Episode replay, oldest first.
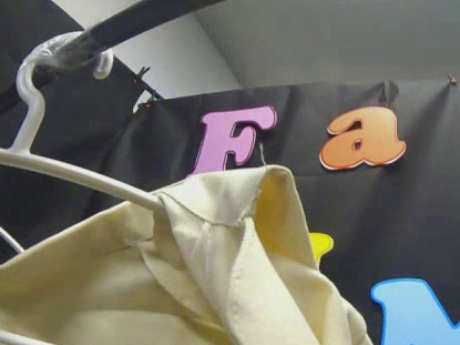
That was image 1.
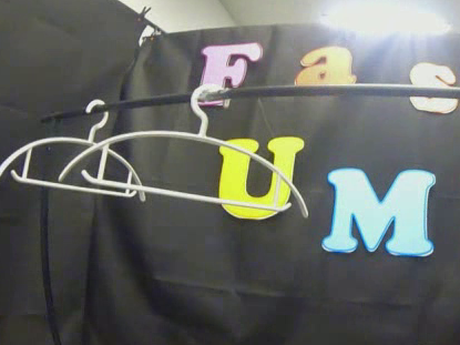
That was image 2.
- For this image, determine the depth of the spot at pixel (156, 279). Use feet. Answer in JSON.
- {"value_ft": 3.9}
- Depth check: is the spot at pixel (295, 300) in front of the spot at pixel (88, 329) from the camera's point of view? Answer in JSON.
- {"value": true}
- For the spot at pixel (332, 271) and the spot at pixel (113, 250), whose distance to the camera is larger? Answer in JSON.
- {"value": "spot at pixel (113, 250)"}
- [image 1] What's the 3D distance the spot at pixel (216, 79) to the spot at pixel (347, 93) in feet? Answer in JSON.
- {"value_ft": 4.8}
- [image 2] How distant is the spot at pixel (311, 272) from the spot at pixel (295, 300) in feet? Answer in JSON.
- {"value_ft": 0.4}
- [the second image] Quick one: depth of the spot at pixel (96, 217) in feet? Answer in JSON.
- {"value_ft": 4.2}
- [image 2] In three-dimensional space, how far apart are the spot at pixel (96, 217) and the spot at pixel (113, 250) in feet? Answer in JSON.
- {"value_ft": 0.5}
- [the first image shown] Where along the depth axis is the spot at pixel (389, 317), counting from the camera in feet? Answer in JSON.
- {"value_ft": 1.9}
